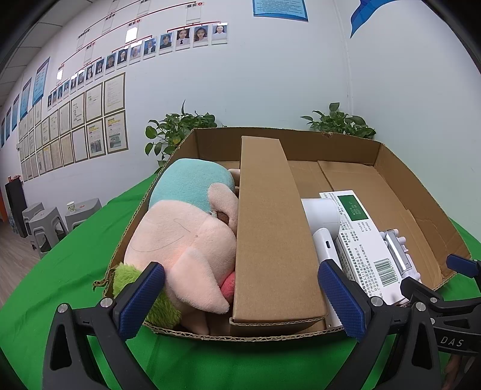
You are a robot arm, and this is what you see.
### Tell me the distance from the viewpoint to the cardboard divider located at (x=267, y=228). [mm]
144 mm

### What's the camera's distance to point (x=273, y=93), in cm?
93.6 cm

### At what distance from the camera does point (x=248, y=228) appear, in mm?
142 mm

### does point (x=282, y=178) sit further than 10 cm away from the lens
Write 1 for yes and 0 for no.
1

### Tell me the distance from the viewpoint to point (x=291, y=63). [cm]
83.8 cm

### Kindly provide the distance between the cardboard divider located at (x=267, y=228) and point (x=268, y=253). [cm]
2.3 cm

